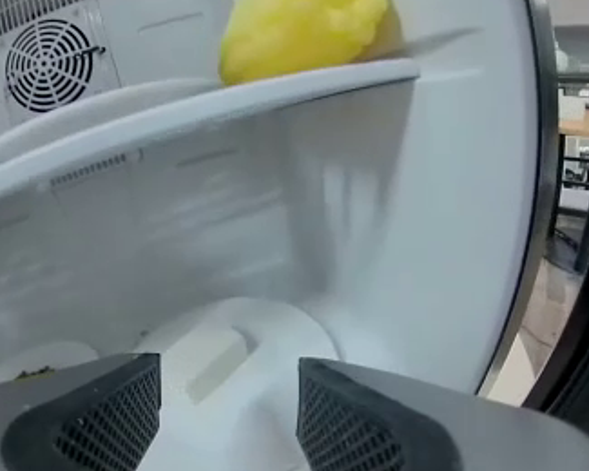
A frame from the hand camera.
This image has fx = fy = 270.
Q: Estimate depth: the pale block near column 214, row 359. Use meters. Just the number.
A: 0.167
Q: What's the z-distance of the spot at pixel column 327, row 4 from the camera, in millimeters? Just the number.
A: 69
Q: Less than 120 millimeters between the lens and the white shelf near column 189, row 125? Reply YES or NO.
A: YES
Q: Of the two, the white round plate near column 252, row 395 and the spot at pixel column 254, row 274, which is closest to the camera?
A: white round plate near column 252, row 395
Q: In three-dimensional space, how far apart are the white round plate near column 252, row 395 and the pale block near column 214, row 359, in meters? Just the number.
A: 0.035
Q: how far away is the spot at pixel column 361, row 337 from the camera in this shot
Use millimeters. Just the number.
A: 189
